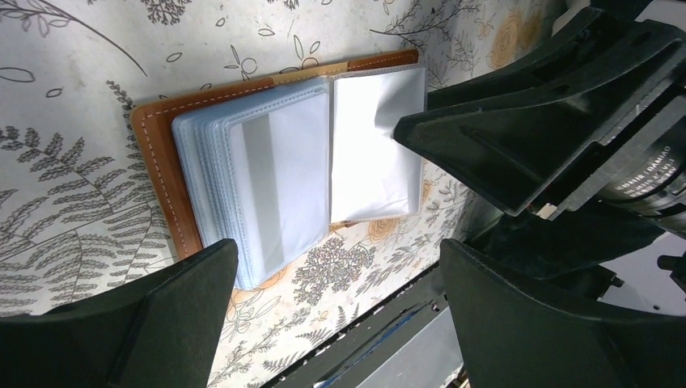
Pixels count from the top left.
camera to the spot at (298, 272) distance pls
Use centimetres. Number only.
23.1
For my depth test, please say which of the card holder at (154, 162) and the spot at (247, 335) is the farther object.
spot at (247, 335)
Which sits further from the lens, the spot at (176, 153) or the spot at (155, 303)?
spot at (176, 153)
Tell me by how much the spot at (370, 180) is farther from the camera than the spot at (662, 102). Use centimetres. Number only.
6.1
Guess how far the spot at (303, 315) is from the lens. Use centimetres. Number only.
25.9
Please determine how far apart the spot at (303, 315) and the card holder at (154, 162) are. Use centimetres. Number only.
16.8
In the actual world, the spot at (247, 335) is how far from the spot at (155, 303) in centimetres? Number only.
15.6
